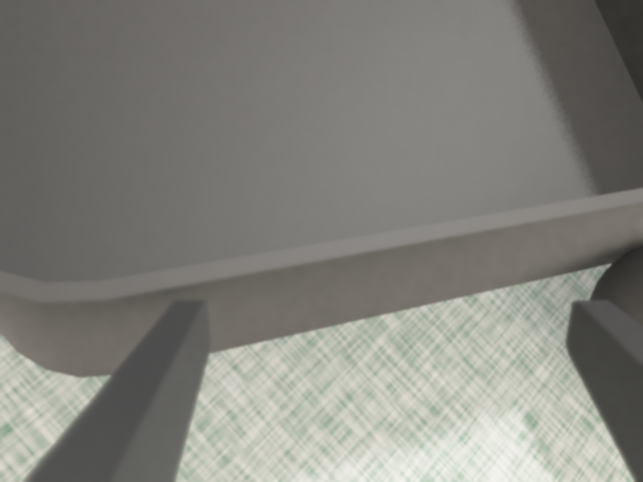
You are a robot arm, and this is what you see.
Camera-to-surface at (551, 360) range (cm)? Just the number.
22.1

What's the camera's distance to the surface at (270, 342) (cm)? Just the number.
19.4

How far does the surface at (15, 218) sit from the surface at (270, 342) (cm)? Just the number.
8.5

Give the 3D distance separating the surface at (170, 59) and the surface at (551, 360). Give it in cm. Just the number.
17.3

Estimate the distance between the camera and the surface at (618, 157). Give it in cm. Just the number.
26.2

